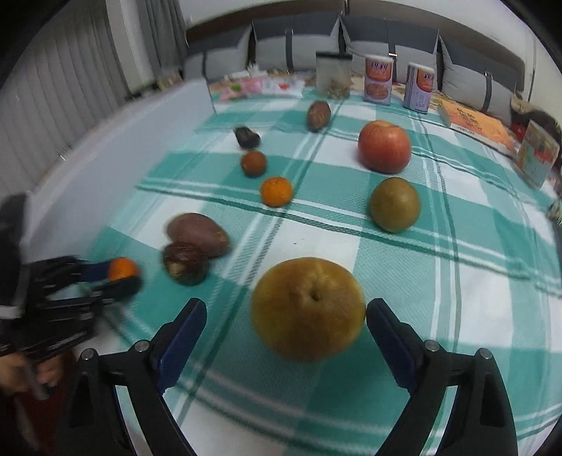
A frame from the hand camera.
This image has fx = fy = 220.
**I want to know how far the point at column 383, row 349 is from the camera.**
8.4 cm

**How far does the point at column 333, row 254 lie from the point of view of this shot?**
17.3 cm

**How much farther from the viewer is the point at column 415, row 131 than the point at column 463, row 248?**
14.0 cm

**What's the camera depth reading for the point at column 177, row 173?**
28.0 cm

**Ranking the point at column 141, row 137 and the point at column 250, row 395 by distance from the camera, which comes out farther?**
The point at column 141, row 137

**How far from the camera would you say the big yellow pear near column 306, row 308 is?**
10.1 cm

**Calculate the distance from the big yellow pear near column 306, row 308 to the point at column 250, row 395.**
7.7 cm

